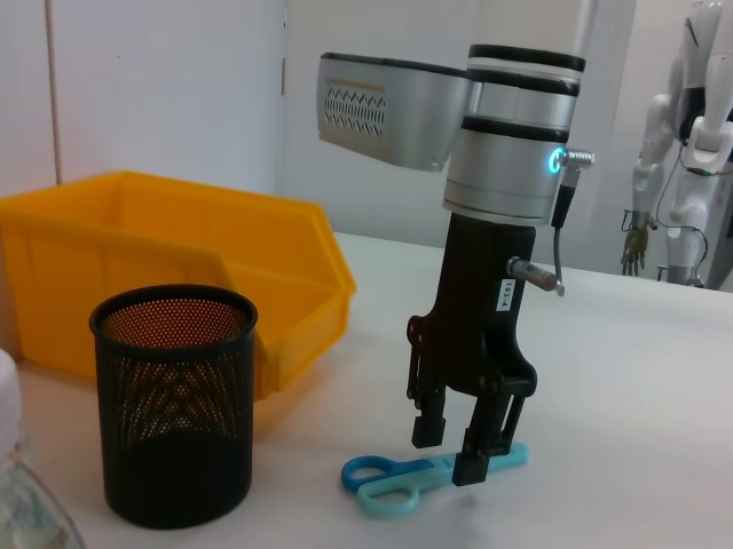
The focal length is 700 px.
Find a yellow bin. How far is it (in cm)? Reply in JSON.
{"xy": [87, 240], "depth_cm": 43.6}
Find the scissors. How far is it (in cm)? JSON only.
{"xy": [410, 477], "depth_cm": 39.8}
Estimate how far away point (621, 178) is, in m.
2.19
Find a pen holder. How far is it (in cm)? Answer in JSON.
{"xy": [156, 357], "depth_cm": 32.2}
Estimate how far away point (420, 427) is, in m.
0.41
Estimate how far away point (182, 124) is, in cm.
66.8
